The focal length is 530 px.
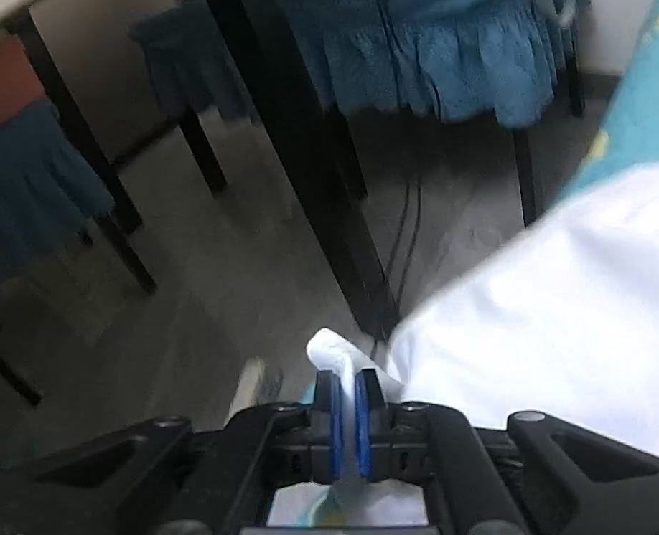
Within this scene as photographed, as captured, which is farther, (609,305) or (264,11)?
(264,11)

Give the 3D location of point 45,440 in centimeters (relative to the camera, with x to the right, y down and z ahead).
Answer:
(-48.4, 29.7, 78.0)

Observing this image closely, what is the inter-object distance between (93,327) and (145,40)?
55.3 cm

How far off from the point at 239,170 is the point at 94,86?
0.564m

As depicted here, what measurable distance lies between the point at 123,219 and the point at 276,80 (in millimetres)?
767

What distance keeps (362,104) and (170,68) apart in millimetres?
401

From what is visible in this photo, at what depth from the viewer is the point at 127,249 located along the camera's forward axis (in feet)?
3.016

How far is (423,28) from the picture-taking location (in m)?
0.613

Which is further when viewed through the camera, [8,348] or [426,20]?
[8,348]

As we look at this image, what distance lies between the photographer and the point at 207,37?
0.799 metres

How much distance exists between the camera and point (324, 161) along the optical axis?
1.770ft

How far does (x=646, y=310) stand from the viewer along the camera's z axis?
16.5 centimetres

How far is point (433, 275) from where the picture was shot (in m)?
0.748

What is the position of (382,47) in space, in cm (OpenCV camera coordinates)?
(6.9, -29.1, 66.1)

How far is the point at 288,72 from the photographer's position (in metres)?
0.466

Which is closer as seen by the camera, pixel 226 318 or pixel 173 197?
pixel 226 318

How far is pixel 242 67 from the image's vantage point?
1.517 feet

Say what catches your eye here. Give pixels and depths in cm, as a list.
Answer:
- white garment (655, 326): 15.9 cm
